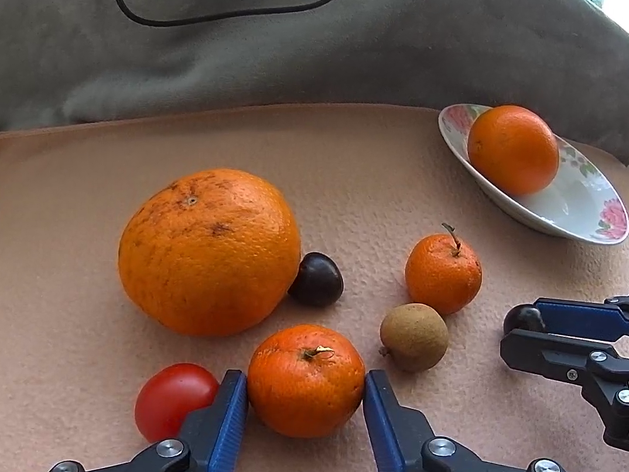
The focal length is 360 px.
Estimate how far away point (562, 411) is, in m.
0.13
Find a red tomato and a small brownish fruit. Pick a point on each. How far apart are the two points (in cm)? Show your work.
Red tomato: pixel (184, 387), depth ≈ 10.7 cm
Small brownish fruit: pixel (415, 335), depth ≈ 13.1 cm
Offset across the image ≈ 8.1 cm
Depth offset = 13.1 − 10.7 = 2.4 cm
Distance = √(offset across the image² + depth offset²) = √(8.1² + 2.4²) = 8.4 cm
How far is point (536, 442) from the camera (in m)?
0.12
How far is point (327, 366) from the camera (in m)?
0.11
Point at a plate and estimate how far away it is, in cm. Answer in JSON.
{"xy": [581, 208], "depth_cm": 23.0}
